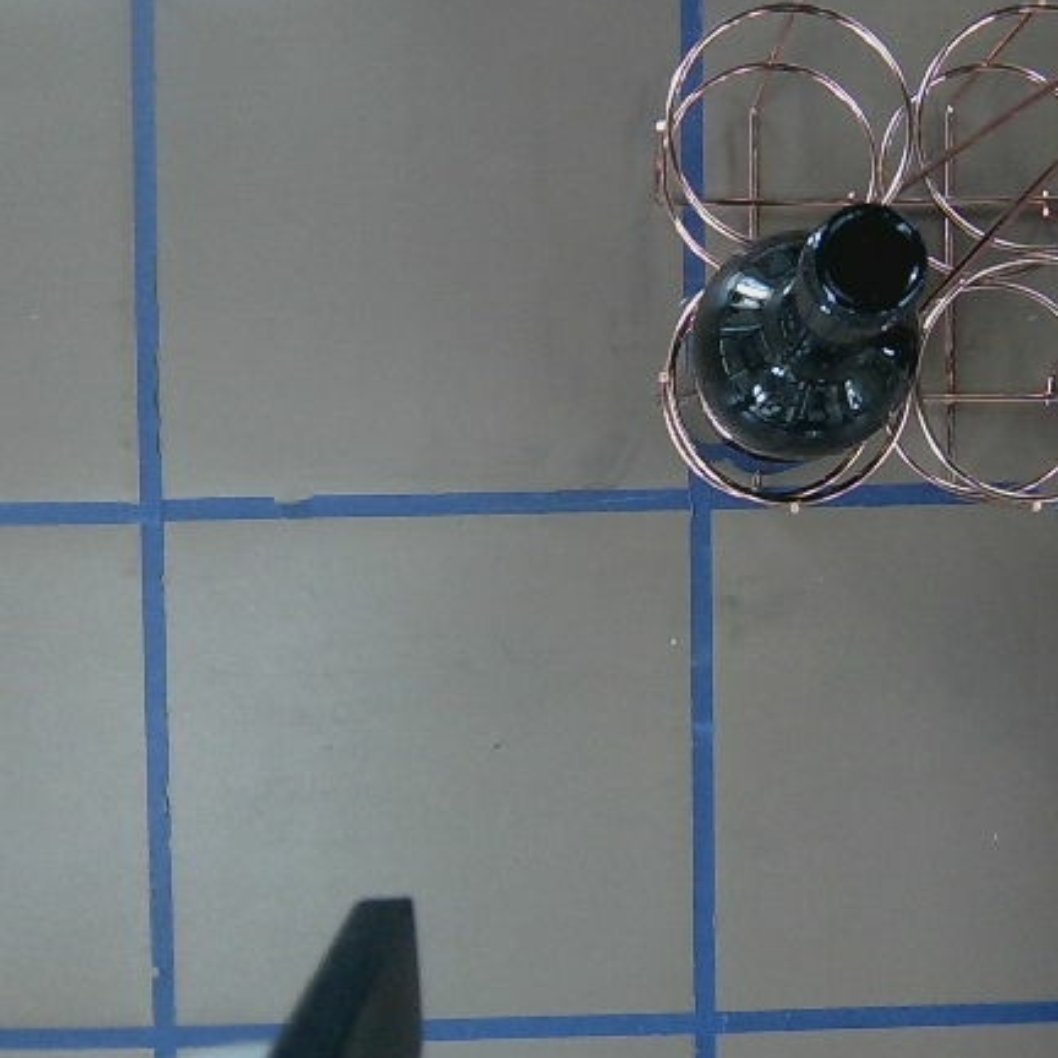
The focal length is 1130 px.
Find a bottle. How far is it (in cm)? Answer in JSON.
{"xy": [843, 290], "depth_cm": 25.4}
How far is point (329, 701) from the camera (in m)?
0.508
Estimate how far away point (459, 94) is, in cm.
50.1
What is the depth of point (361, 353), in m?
0.503
